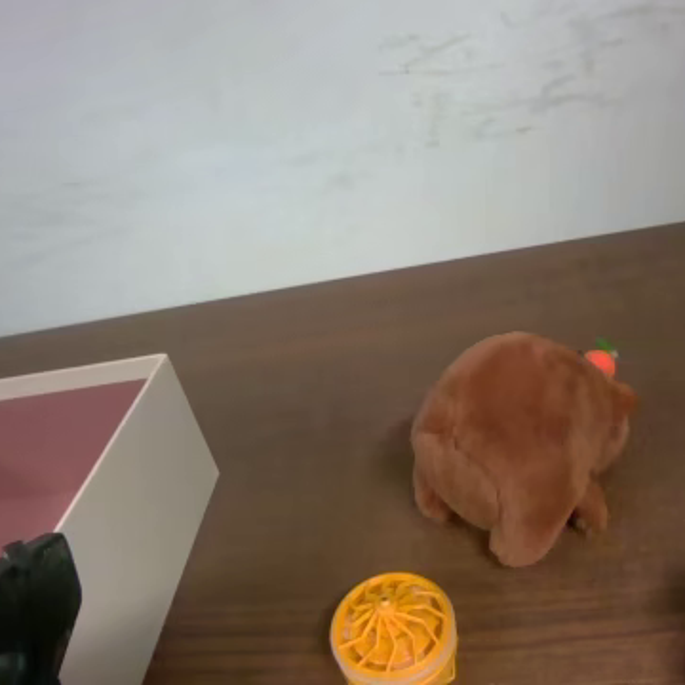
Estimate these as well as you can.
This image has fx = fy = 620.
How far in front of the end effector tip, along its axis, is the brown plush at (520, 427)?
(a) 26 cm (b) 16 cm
(b) 16 cm
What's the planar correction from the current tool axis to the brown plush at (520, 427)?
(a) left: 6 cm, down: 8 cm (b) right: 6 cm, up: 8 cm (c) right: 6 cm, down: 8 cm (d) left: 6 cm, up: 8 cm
(c) right: 6 cm, down: 8 cm
